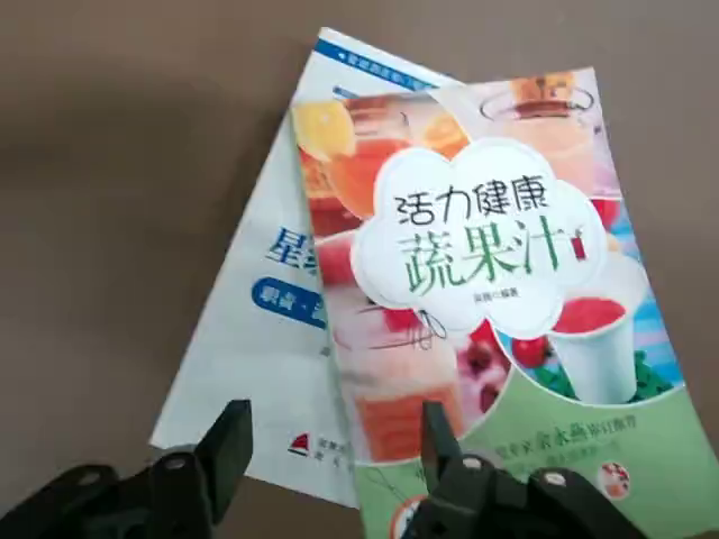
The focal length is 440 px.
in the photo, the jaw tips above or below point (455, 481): above
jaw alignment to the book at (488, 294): 7.4 cm right / 3.1 cm up
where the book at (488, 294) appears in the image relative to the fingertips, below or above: above
